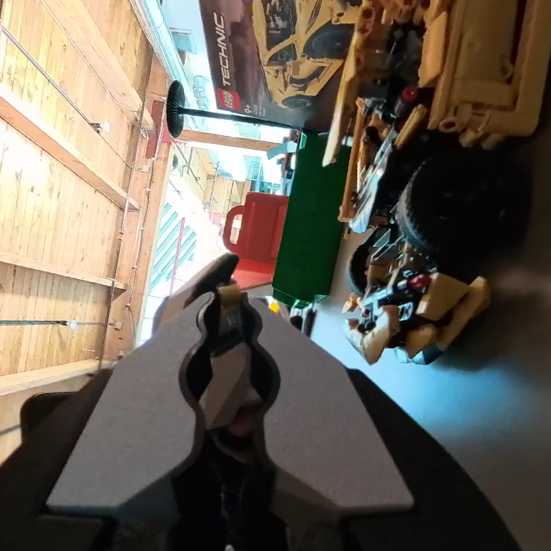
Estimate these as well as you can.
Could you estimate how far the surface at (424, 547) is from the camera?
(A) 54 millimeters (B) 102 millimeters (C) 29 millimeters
A
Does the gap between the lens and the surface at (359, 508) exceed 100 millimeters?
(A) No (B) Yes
A
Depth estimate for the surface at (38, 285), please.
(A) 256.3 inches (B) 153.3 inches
B
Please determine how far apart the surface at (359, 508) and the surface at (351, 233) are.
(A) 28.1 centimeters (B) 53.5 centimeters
B
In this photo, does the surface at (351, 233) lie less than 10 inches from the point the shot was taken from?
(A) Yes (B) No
B
